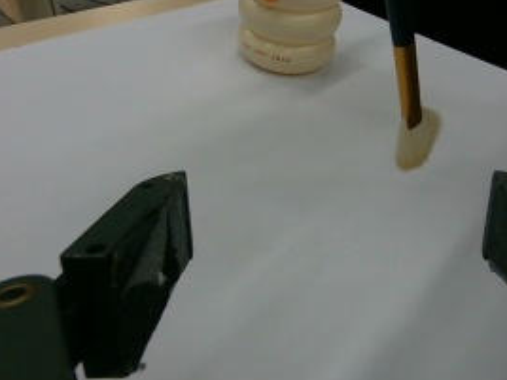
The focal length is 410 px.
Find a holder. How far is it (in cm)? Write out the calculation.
Pixel: (294, 6)
Edge pixels: (239, 7), (339, 7)
Span in pixels = 339 − 239 = 100 px
True span ≈ 9.6 cm
Distance from the camera = focal length × true span ÷ span in pixels = 410 × 9.6 ÷ 100 = 39.4 cm
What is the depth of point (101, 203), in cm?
26.3
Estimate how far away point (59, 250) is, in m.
0.234
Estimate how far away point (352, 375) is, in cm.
20.5
